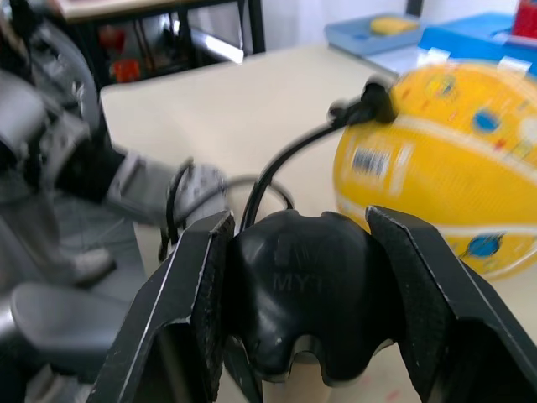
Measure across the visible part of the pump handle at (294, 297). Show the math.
Physical span: about 4.1 cm
Opposite edges: (227, 293), (401, 304)
Span in the image = sqrt((401 - 227)^2 + (304 - 293)^2) = 174 px
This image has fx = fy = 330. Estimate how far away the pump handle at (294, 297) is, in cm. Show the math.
Depth = focal length * physical span / span in the image = 330 * 4.1 / 174 = 7.8 cm
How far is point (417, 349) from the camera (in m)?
0.07
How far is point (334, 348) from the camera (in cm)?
6.8
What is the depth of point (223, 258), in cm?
8.3
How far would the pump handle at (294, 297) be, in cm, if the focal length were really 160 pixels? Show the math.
Depth = focal length * physical span / span in the image = 160 * 4.1 / 174 = 3.8 cm
